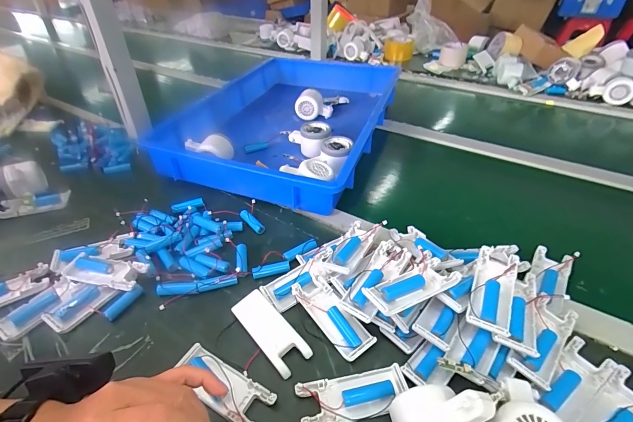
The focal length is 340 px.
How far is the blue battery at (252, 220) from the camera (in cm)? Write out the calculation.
Edge pixels: (240, 210), (263, 232)
Real span ≈ 4.9 cm
Span in the image = √((263 - 240)² + (232 - 210)²) = 32 px
Depth = focal length × real span / span in the image = 340 × 4.9 / 32 = 52.1 cm
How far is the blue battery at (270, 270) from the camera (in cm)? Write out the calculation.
Edge pixels: (252, 274), (290, 266)
Real span ≈ 5.2 cm
Span in the image = √((290 - 252)² + (274 - 266)²) = 39 px
Depth = focal length × real span / span in the image = 340 × 5.2 / 39 = 45.3 cm
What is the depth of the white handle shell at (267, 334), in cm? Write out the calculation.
Edge pixels: (235, 304), (290, 375)
Real span ≈ 10.0 cm
Span in the image = √((290 - 235)² + (375 - 304)²) = 90 px
Depth = focal length × real span / span in the image = 340 × 10.0 / 90 = 37.8 cm
